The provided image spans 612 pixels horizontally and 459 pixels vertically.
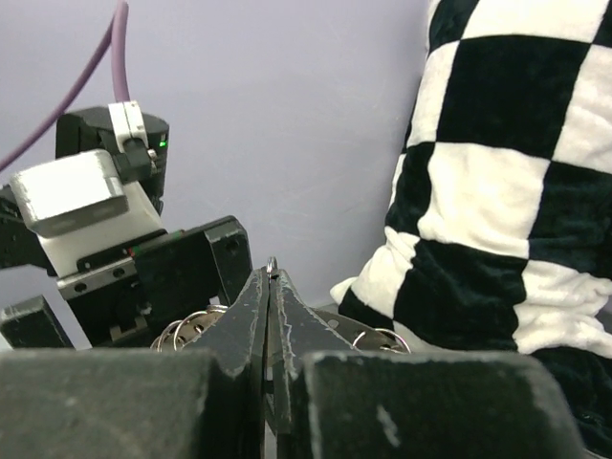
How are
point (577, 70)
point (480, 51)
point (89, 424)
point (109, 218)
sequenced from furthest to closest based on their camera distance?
point (480, 51), point (577, 70), point (109, 218), point (89, 424)

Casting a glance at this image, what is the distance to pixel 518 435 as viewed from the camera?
0.031 metres

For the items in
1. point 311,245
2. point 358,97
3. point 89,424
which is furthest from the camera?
point 311,245

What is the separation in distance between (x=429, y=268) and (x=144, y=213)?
42.5 cm

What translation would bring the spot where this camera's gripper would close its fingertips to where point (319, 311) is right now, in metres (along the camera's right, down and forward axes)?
(0.036, 0.128, 0.590)

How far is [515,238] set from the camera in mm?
529

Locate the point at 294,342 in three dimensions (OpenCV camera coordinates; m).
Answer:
(-0.003, 0.023, 0.082)

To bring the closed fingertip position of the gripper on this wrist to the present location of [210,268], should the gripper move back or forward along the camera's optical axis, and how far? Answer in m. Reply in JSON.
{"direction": "forward", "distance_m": 0.083}

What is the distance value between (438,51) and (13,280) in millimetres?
748

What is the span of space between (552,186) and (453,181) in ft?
0.374

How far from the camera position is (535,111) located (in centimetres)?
54.0

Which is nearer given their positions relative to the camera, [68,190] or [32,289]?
[68,190]

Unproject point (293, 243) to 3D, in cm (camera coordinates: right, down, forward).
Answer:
(-2.6, 2.6, 77.7)

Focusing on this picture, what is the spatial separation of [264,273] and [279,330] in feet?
0.160

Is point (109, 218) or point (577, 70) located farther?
point (577, 70)

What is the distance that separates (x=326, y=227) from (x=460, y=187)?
0.283m

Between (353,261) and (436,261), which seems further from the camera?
(353,261)

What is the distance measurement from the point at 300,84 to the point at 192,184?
0.798 feet

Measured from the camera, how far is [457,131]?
591mm

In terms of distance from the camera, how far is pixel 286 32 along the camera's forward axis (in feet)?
2.135

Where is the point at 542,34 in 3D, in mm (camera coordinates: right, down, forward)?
(300, -248, 548)

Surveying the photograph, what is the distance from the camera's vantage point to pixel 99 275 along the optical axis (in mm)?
209

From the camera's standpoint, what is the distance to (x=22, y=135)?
1.779ft

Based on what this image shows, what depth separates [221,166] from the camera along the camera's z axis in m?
0.680

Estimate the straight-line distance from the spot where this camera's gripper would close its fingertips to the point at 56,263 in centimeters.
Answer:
12.6

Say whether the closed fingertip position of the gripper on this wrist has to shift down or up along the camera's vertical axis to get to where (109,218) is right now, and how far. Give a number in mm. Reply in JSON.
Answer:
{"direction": "up", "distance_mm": 23}

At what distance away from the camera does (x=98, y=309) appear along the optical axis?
0.217m
